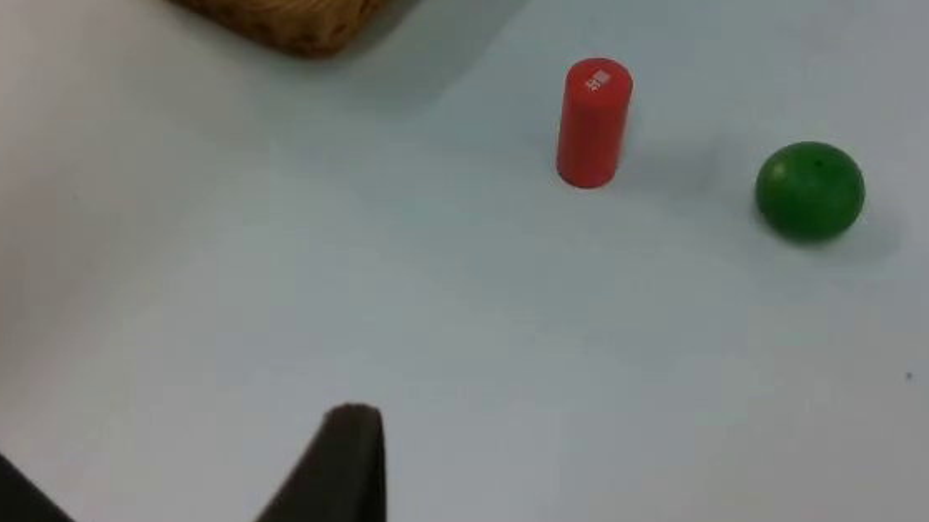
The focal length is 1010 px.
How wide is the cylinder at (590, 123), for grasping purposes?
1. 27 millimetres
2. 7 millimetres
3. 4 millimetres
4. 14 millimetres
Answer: 1
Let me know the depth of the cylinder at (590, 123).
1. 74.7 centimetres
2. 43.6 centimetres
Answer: 2
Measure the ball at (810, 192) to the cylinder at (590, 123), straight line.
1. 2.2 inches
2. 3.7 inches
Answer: 2
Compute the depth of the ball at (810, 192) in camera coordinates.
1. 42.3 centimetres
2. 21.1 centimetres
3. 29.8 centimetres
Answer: 1
